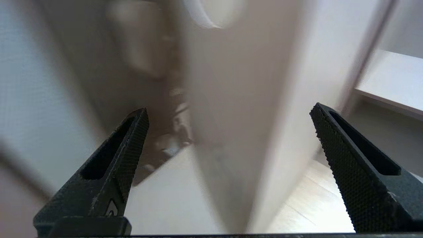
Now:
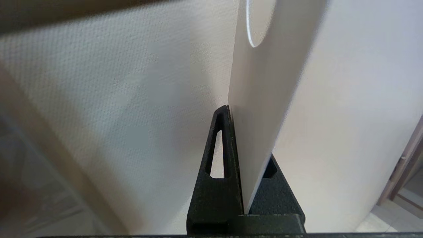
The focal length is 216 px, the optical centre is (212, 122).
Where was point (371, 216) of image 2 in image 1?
[313, 162]
